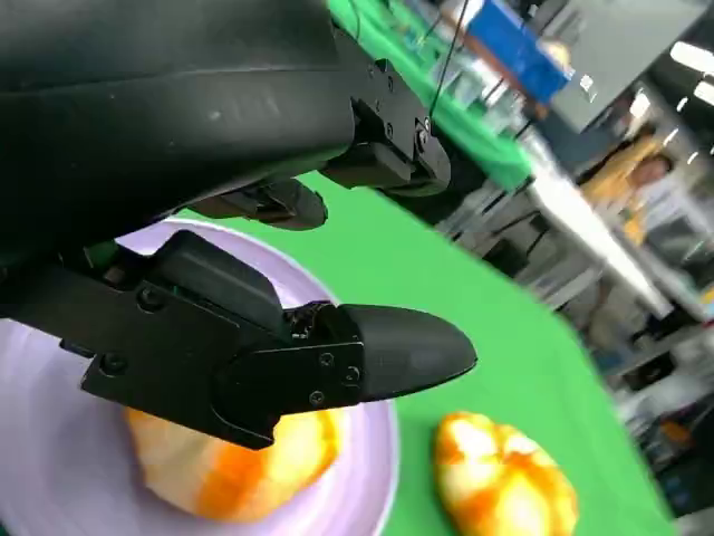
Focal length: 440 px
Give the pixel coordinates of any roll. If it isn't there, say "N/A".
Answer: 229,475
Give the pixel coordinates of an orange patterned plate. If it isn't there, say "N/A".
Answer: N/A
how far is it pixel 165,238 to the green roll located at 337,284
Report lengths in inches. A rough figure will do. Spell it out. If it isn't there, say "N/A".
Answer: N/A
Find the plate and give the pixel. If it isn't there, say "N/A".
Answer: 363,475
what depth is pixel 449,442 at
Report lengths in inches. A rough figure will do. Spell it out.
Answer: eleven inches
